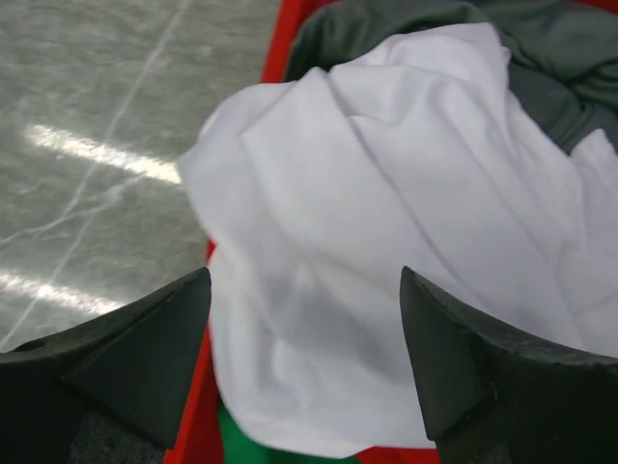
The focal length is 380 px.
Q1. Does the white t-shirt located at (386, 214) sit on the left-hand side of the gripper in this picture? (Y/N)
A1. N

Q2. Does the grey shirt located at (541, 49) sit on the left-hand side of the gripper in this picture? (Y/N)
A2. N

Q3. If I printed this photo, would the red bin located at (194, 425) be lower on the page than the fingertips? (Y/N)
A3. Y

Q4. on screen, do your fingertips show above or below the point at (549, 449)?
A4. above

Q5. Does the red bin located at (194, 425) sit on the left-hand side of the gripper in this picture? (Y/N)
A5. Y

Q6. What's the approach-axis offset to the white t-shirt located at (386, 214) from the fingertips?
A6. around 3.0 cm

